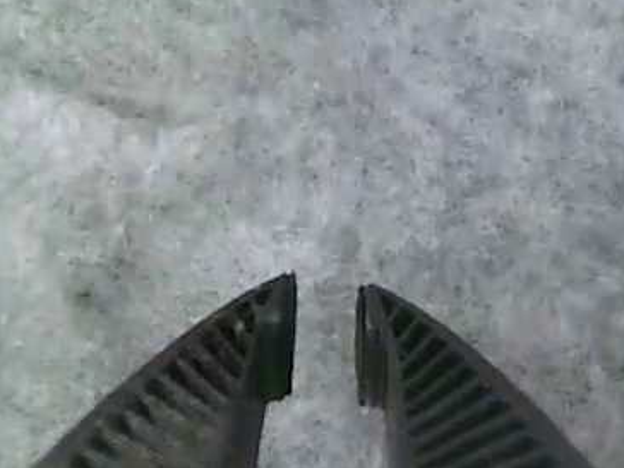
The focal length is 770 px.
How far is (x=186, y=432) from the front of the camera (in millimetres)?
99

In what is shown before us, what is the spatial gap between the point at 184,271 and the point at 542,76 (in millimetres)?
80

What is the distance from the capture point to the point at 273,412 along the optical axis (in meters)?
0.147

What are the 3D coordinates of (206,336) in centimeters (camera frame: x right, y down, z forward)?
(-1.5, 1.5, 11.9)

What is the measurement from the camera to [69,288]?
0.152 metres

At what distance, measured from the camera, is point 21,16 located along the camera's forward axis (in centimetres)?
15.8

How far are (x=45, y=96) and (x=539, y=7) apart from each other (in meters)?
0.100

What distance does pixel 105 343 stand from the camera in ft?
0.496

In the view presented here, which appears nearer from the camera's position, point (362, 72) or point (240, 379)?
point (240, 379)

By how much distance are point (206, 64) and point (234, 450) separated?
0.083m

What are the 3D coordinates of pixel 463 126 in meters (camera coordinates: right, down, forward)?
(0.030, -0.021, 0.150)

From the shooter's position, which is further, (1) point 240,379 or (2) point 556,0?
(2) point 556,0

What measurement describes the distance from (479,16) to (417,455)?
0.304 ft

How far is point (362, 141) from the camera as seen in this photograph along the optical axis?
0.151 m

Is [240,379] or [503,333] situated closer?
[240,379]

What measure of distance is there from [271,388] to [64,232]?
5.7 cm

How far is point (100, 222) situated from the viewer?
5.98 inches

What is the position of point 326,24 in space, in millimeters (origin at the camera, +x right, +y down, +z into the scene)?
(3, -42, 154)

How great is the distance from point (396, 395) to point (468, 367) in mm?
12

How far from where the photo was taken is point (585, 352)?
5.68 inches

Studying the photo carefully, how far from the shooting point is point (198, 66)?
155mm
